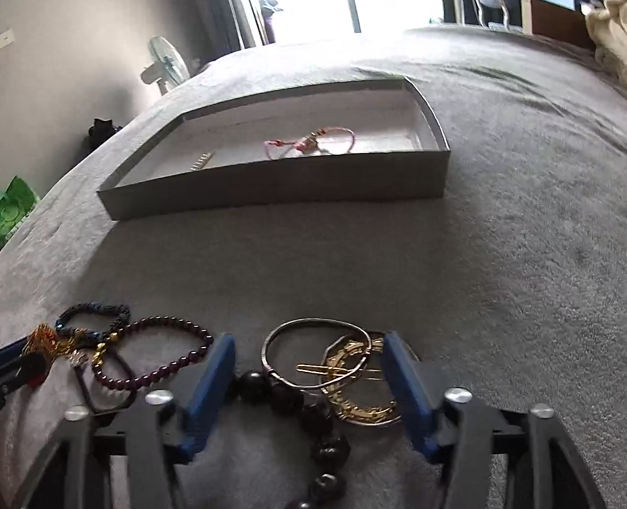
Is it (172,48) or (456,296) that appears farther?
(172,48)

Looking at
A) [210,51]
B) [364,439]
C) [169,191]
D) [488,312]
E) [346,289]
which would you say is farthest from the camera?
[210,51]

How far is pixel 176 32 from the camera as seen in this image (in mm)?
1668

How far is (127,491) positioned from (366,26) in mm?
2994

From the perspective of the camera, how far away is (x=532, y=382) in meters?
0.095

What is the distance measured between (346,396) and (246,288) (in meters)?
0.081

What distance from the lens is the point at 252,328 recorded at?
14.3cm

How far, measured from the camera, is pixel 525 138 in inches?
8.79

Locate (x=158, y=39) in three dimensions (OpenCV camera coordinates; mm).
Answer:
(-910, -1302, 1267)

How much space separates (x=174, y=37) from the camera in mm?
1668

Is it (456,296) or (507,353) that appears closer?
(507,353)

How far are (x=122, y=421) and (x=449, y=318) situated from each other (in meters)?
0.136

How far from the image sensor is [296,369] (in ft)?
0.406

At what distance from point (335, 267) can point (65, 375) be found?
7.03 inches

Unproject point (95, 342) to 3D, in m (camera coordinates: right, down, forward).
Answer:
(-0.134, 0.053, 0.142)

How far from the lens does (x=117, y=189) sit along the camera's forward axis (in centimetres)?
21.4

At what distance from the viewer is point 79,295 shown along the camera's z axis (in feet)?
0.597

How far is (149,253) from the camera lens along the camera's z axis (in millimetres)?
200

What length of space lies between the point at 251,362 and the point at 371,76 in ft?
1.520

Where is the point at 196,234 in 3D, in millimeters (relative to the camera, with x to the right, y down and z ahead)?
(-84, -15, 204)

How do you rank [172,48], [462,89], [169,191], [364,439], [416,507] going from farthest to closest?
[172,48]
[462,89]
[169,191]
[364,439]
[416,507]

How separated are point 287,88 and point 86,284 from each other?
0.300 meters

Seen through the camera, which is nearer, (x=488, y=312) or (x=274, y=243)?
(x=488, y=312)
